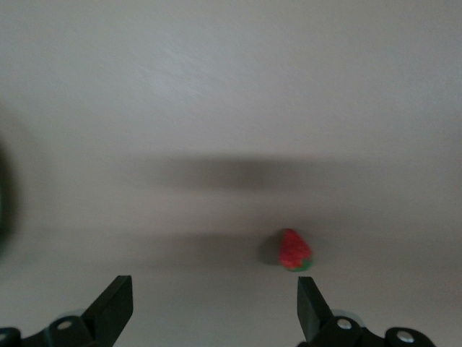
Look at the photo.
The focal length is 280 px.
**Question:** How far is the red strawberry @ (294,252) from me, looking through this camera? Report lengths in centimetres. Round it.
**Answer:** Estimated at 26 cm.

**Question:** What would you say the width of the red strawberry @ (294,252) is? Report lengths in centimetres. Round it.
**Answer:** About 3 cm across.

